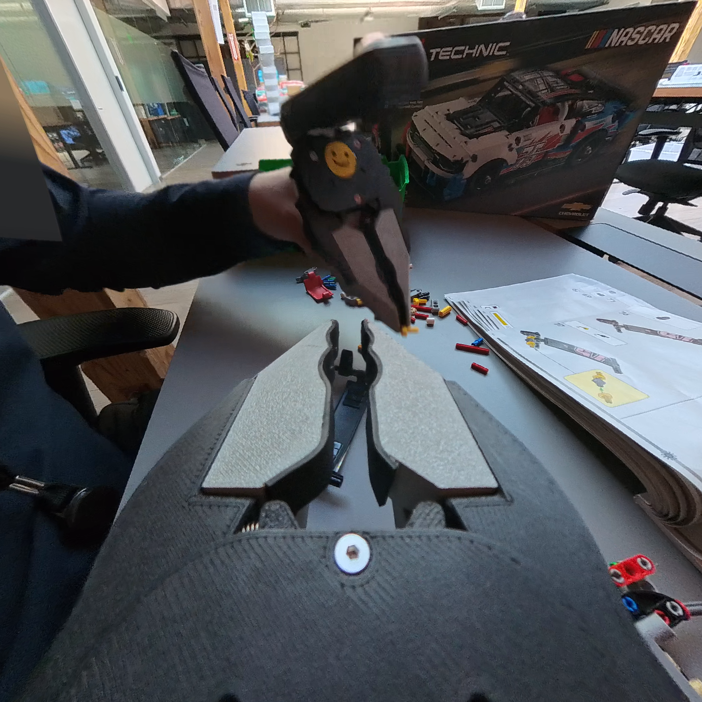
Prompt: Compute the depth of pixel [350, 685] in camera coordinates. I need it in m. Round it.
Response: 0.04 m

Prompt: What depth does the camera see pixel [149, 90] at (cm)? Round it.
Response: 465 cm

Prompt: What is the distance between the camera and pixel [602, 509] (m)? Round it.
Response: 0.18 m

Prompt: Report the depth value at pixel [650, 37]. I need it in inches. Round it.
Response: 15 in

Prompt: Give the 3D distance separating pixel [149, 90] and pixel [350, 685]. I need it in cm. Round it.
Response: 698 cm

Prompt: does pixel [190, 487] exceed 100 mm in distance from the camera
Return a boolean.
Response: False

